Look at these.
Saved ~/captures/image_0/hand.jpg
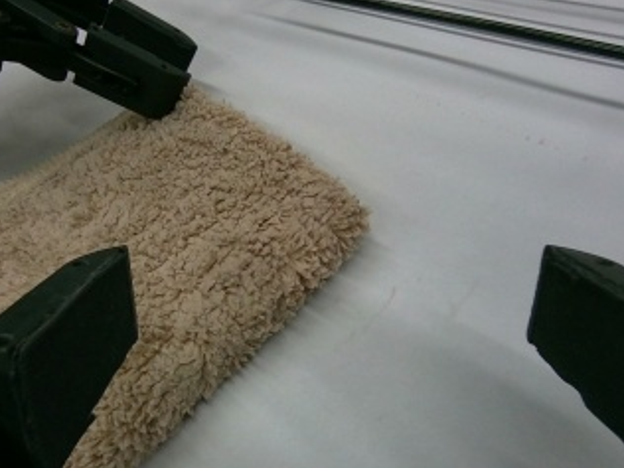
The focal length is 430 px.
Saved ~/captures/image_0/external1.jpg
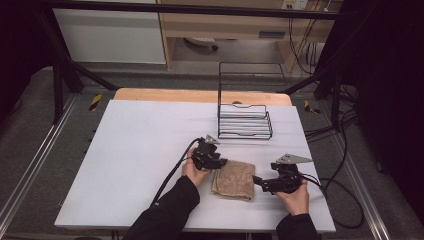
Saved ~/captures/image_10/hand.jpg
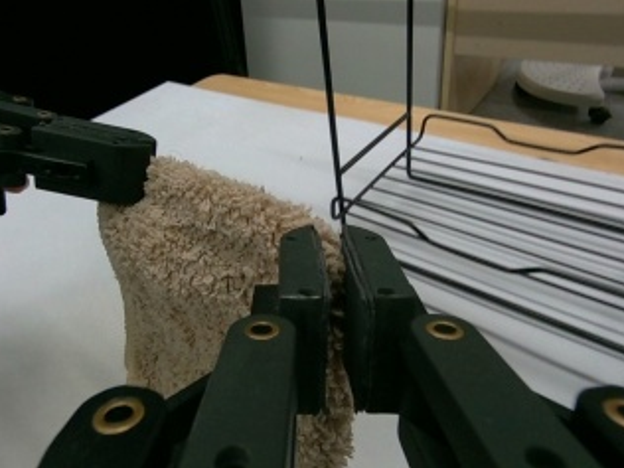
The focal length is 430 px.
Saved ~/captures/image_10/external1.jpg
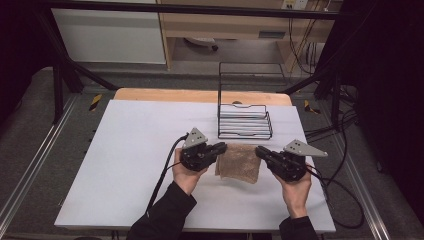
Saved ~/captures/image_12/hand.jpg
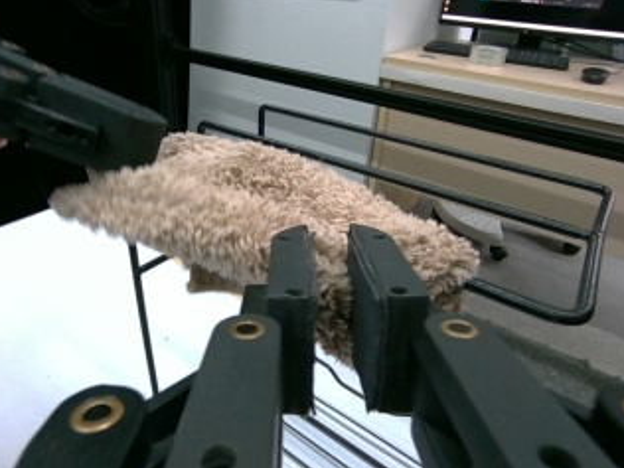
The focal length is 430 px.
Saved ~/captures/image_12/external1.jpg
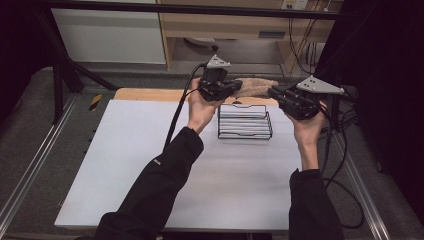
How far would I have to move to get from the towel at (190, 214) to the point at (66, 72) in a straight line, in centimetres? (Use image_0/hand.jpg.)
7.5cm.
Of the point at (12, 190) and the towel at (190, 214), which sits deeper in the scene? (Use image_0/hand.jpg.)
The point at (12, 190).
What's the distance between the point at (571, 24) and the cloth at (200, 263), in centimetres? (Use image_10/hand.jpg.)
142.8cm.
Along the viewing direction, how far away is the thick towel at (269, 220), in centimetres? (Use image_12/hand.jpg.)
11.5cm.
